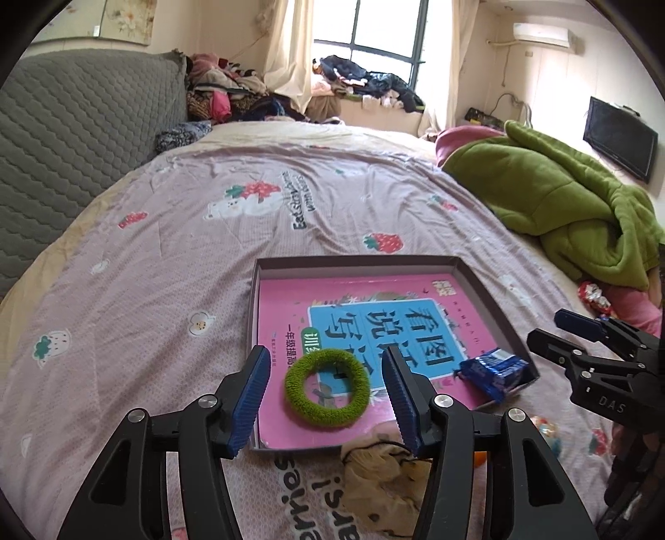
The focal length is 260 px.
Query: Depth-wise, which is further back, the surface at column 447, row 465 or the surface at column 250, row 130? Tell me briefly.
Result: The more distant is the surface at column 250, row 130.
Query: What distance separates the surface at column 407, row 467 from the camera? Tell me briefly.
Result: I'd say 139 millimetres.
Query: From where this photo was taken, how far away is the surface at column 192, row 288? Tell me briefly.
Result: Looks like 292 millimetres.
Query: When you look at this picture and think about how far things are from the camera, which would you say is nearer, the surface at column 115, row 213 or the surface at column 202, row 415? Tell me briefly.
Result: The surface at column 202, row 415 is in front.
Query: Straight-line distance, the surface at column 407, row 467 to the surface at column 250, row 130? Tell me briefly.
Result: About 1385 millimetres apart.
